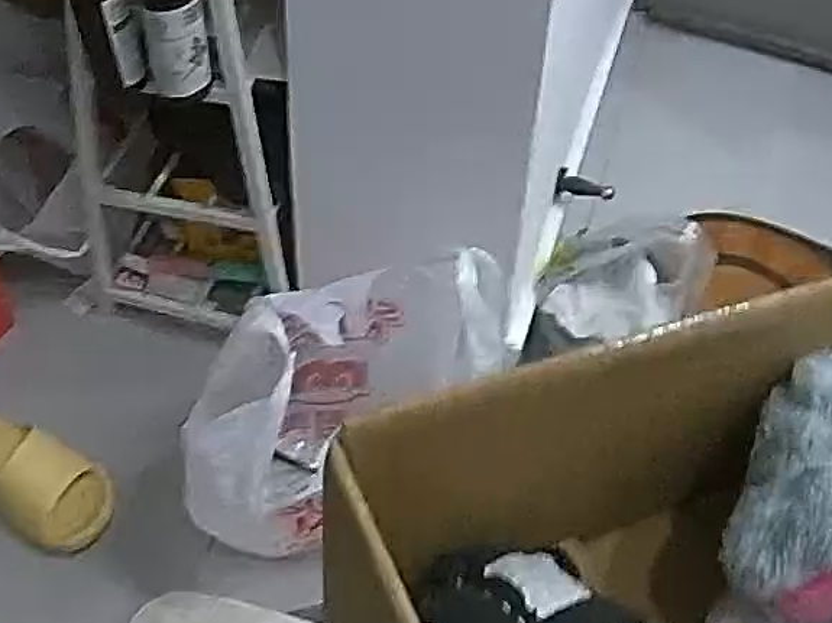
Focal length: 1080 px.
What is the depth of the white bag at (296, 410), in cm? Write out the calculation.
True size ≈ 37.3 cm
Opposite edges: (189, 515), (465, 248)
Apparent size = sqrt((465 - 189)^2 + (515 - 248)^2) = 384 px
Distance from the camera = focal length * true size / apparent size = 1080 * 37.3 / 384 = 104.9 cm
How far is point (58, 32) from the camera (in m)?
1.117
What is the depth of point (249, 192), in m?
1.079
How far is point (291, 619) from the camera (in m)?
1.054
